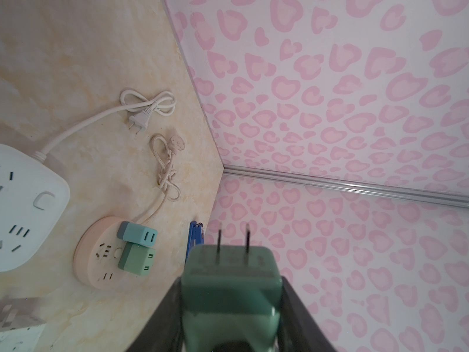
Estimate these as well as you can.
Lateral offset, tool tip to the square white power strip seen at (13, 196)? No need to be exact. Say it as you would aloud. left twenty centimetres
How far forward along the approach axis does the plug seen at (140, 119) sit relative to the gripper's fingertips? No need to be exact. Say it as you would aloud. twenty-nine centimetres
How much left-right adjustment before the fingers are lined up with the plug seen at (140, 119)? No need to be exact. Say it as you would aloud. left fifteen centimetres
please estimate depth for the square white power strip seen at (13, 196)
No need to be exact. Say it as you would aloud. nineteen centimetres
